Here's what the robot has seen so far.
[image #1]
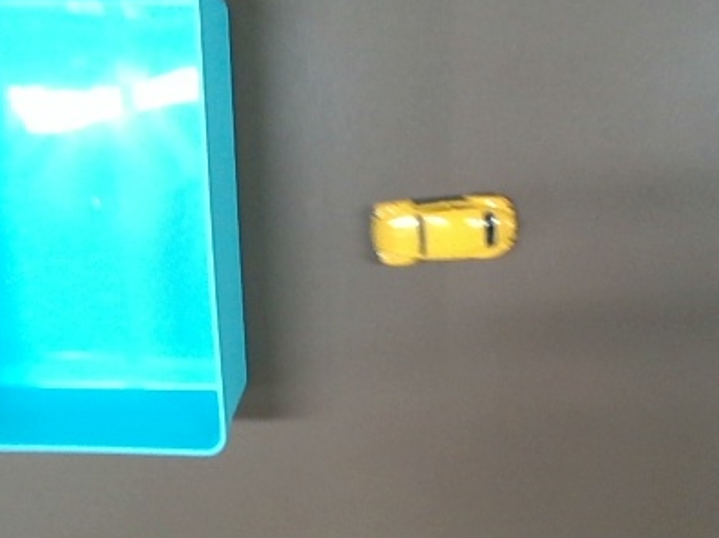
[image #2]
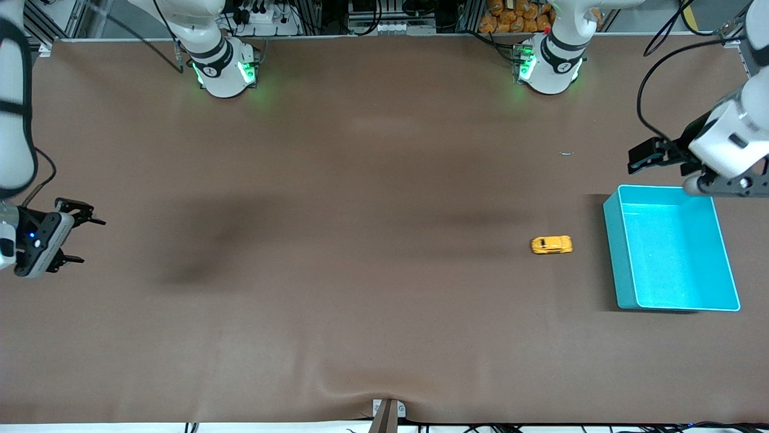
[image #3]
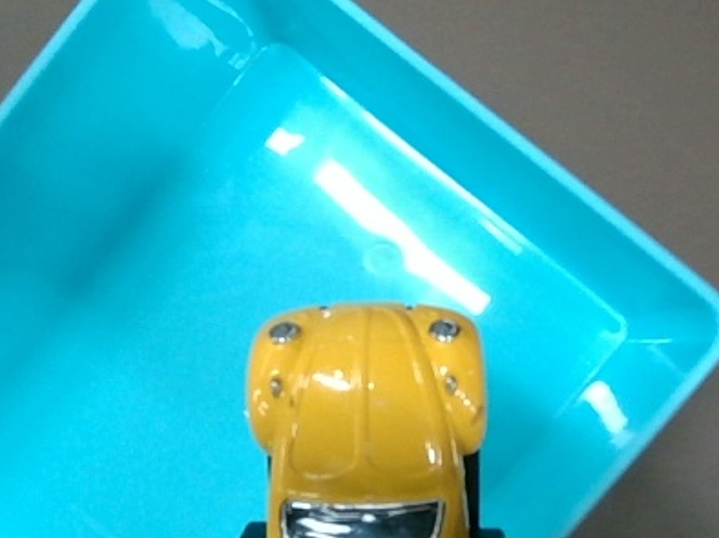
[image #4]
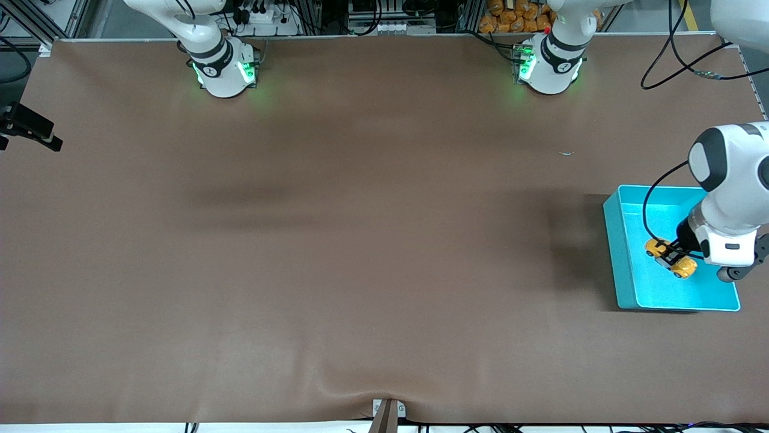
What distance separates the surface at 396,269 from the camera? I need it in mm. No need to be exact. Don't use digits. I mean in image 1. Five hundred fifty-nine millimetres.
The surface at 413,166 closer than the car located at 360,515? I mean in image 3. Nope.
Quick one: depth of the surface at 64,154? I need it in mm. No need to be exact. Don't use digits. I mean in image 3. Two hundred ninety-four millimetres.
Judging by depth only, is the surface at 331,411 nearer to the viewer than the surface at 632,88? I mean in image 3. Yep.
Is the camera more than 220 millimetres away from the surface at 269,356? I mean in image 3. Nope.
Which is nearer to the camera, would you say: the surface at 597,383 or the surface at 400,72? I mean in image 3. The surface at 400,72.
